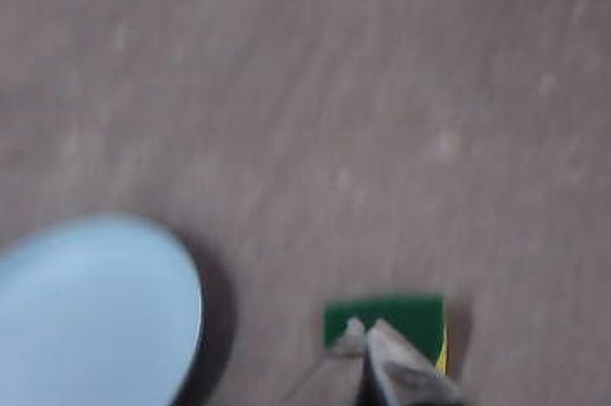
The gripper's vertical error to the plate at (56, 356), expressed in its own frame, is 7.6 in down.
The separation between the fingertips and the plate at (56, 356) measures 16.0 in.
